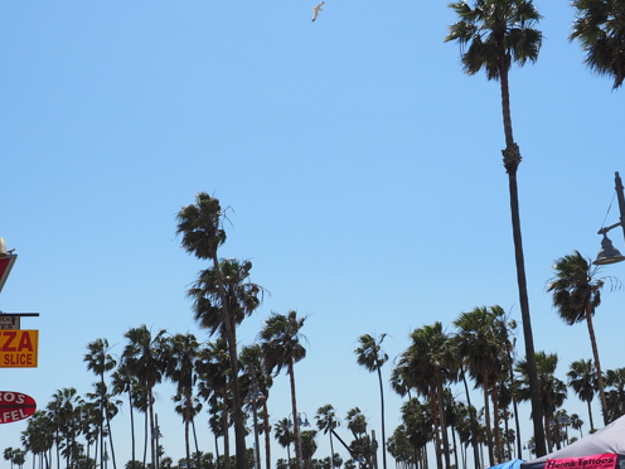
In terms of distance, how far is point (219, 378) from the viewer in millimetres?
69965

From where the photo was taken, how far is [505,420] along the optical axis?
7441cm

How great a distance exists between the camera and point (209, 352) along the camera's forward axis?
230ft

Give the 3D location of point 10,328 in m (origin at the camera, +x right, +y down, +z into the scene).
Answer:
(-5.15, 1.61, 14.96)

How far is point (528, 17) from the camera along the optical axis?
30.9 m

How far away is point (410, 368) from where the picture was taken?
64180 millimetres

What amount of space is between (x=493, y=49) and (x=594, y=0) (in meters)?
4.00

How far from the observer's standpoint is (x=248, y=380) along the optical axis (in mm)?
74146

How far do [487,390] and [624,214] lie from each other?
44.3 meters

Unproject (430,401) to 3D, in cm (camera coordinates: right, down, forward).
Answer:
(904, 1288, 6854)

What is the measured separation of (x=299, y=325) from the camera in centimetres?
6786

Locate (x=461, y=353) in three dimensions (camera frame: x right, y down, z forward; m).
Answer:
(10.03, 8.07, 60.30)

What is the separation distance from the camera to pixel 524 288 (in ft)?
93.8

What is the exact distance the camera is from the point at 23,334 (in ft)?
50.7
